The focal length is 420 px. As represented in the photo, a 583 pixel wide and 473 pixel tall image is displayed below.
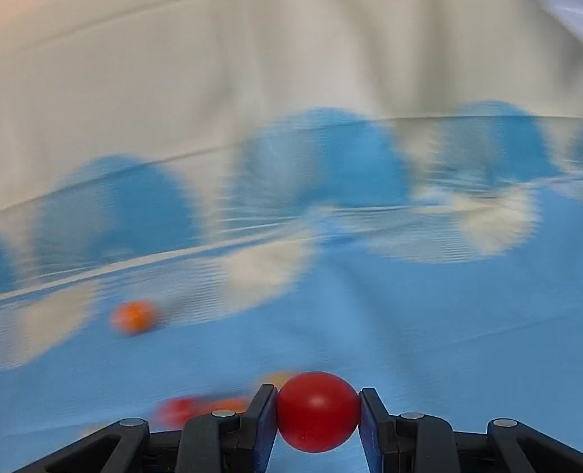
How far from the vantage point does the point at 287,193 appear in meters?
0.564

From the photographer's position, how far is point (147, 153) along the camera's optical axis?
540 millimetres

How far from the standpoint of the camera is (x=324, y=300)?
0.420 metres

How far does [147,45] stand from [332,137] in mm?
282

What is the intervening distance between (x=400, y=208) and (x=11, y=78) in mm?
585

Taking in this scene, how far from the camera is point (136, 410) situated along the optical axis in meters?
0.340

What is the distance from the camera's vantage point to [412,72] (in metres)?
0.534

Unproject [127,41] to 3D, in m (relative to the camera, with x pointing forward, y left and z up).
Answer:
(0.498, 0.221, 0.269)

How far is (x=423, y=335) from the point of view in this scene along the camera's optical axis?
13.77 inches

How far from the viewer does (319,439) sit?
113mm

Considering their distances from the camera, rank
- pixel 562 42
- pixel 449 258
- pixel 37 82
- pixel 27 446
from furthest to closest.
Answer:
pixel 562 42, pixel 37 82, pixel 449 258, pixel 27 446

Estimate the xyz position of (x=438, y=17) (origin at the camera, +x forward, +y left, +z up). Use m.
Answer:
(0.531, -0.204, 0.330)

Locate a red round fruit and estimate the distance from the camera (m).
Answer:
[319,419], 0.113 m

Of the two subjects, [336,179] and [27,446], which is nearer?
[27,446]

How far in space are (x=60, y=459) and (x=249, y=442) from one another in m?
0.044

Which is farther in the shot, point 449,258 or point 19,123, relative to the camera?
point 19,123

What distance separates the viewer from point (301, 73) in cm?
53.0

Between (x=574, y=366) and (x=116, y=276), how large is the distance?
1.811ft
